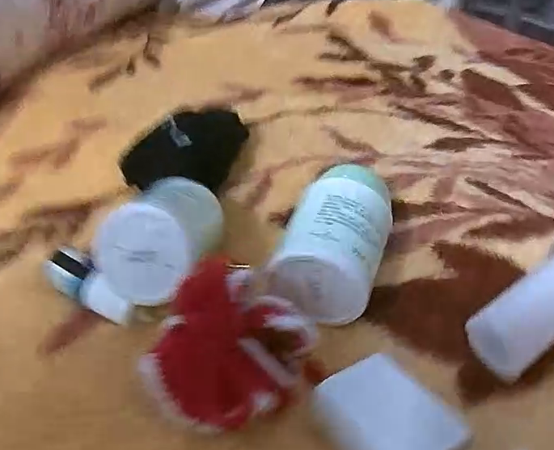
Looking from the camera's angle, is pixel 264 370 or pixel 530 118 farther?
pixel 530 118

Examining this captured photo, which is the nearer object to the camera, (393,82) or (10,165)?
(10,165)

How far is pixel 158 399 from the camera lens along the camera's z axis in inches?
6.86

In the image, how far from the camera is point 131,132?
37.3cm

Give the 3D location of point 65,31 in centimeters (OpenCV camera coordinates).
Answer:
(-24.0, -23.9, 51.6)

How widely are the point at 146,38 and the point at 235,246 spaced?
411 mm

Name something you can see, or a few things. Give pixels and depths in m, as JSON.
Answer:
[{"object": "white rectangular bottle", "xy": [386, 429], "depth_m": 0.159}]

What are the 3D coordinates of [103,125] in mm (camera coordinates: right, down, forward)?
(-142, -89, 393)

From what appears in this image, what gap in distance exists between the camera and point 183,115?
29.4cm

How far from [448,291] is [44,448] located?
199mm

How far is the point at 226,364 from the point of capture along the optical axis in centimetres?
17.1

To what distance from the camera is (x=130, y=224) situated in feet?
0.69

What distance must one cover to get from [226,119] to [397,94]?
16.8 cm

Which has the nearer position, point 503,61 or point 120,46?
point 503,61

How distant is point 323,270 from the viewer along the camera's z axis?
0.683ft

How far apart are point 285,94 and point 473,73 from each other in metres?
0.18

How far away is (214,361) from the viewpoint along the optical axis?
0.17 metres

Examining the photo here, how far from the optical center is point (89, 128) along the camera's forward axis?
393 millimetres
